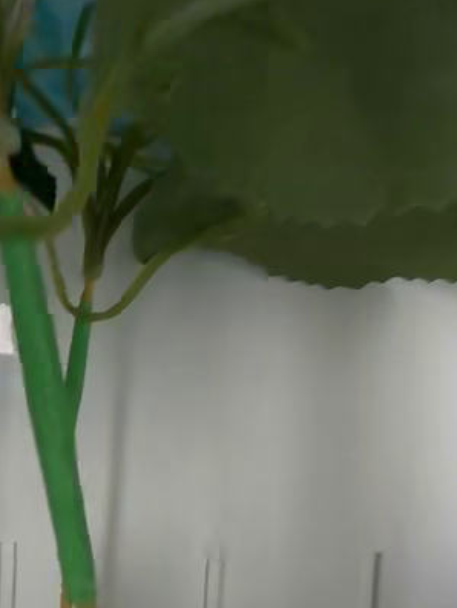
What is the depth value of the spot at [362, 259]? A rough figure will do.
The estimated depth of the spot at [362, 259] from the camera is 16 cm.
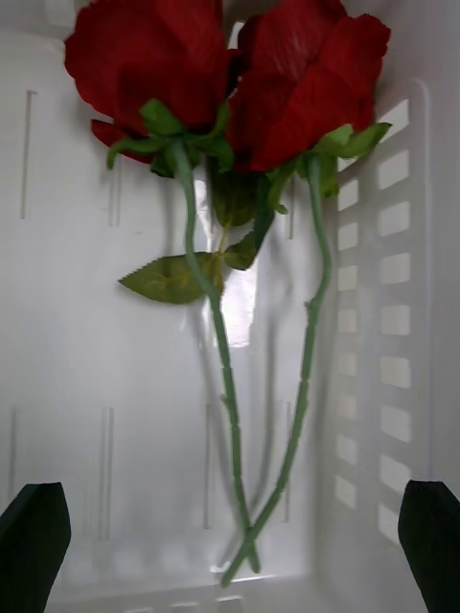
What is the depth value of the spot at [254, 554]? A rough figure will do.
The estimated depth of the spot at [254, 554] from the camera is 22 cm.
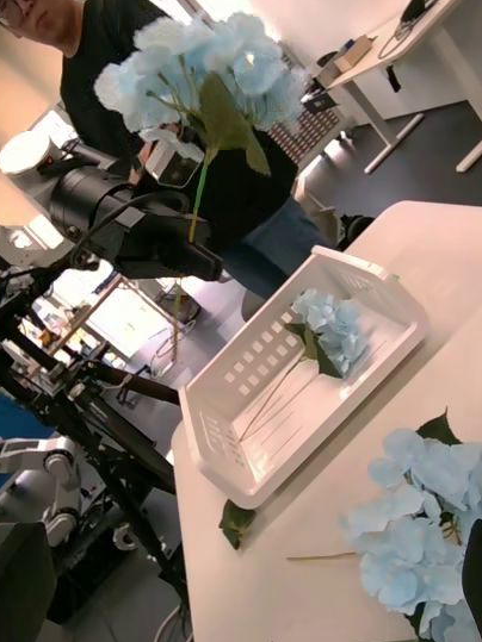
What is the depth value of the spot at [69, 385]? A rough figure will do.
The estimated depth of the spot at [69, 385] from the camera is 105 cm.
